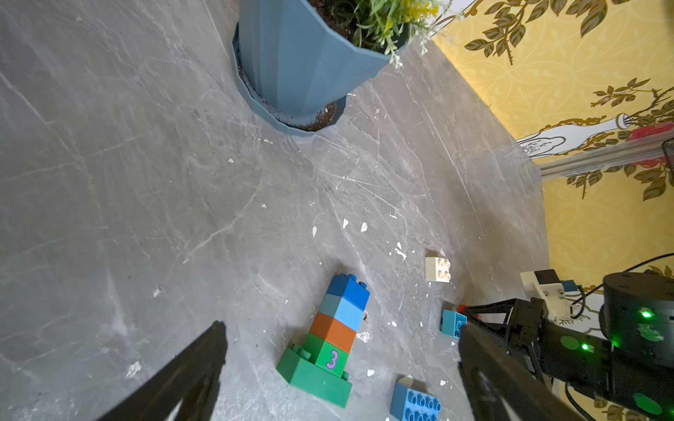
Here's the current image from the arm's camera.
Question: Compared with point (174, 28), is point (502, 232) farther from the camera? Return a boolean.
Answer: true

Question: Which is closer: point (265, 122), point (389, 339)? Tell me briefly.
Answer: Point (265, 122), I think.

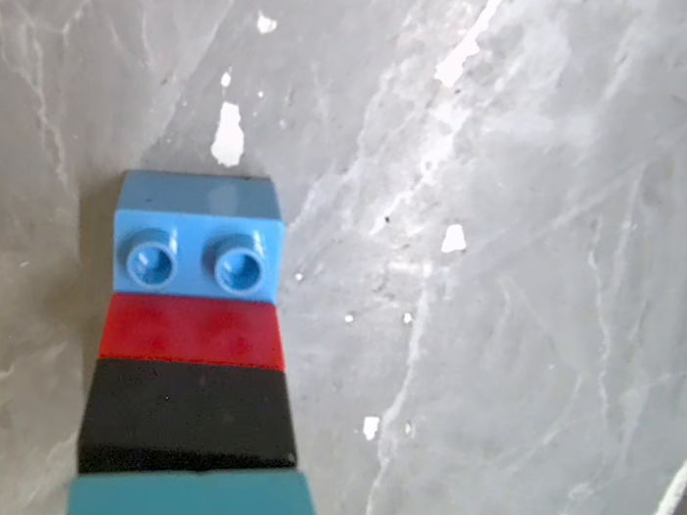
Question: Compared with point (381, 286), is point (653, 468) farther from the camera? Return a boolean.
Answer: true

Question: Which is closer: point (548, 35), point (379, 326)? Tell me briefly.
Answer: Point (548, 35), I think.

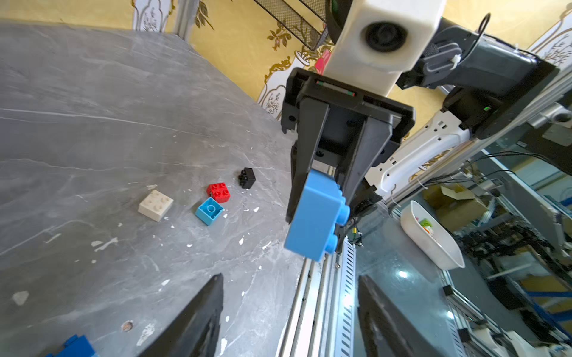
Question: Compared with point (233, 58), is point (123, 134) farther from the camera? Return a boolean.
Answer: false

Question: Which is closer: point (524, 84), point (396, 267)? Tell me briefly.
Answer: Point (524, 84), I think.

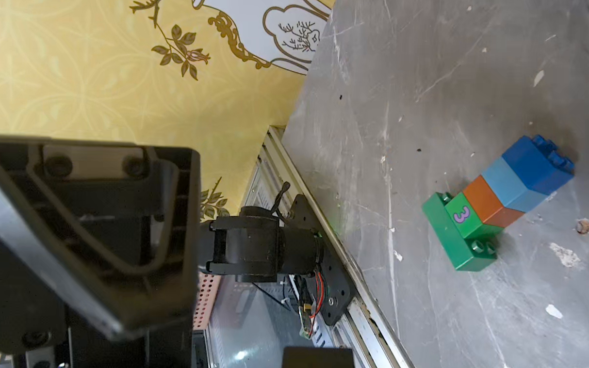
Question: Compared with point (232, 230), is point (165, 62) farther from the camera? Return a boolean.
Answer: true

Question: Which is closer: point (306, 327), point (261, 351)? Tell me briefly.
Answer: Point (306, 327), I think.

